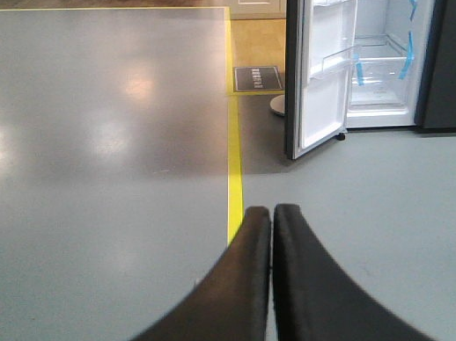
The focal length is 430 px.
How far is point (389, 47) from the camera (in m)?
2.28
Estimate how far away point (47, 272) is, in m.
1.33
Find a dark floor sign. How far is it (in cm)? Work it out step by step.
Pixel: (252, 78)
Edge pixels: (235, 79), (279, 78)
Apparent size = √((279 − 235)² + (79 − 78)²) = 44 px
True size ≈ 27.9 cm
Depth = focal length × true size ÷ apparent size = 430 × 27.9 ÷ 44 = 272.7 cm
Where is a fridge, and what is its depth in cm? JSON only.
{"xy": [422, 32], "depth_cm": 192.2}
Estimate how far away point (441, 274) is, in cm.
130.2
